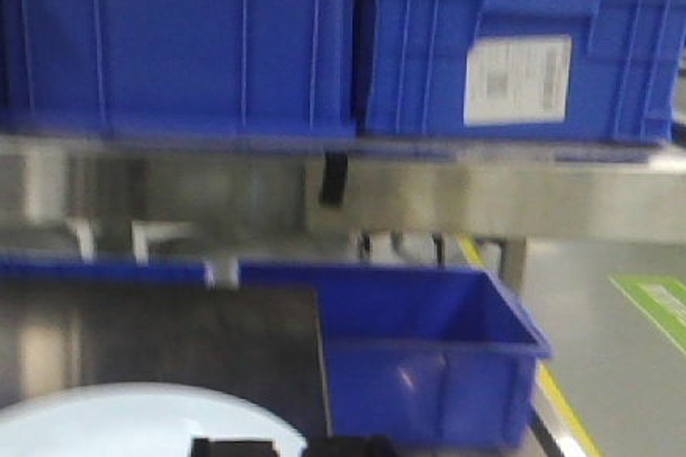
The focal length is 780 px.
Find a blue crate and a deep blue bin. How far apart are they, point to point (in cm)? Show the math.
Blue crate: pixel (140, 33), depth ≈ 68.5 cm
Deep blue bin: pixel (516, 35), depth ≈ 69.3 cm
Difference across the image ≈ 33.1 cm
Depth difference = 69.3 − 68.5 = 0.8 cm
Total distance = √(difference across the image² + depth difference²) = √(33.1² + 0.8²) = 33.1 cm
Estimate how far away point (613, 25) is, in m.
0.69
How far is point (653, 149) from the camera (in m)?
0.70
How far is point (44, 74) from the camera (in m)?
0.70
